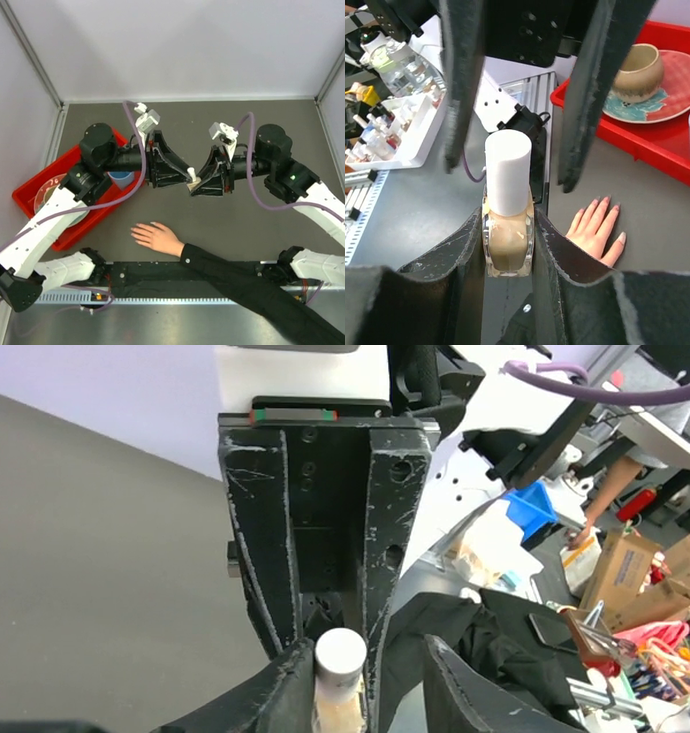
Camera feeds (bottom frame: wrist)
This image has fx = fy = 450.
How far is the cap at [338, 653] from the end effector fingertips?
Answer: 1.4 centimeters.
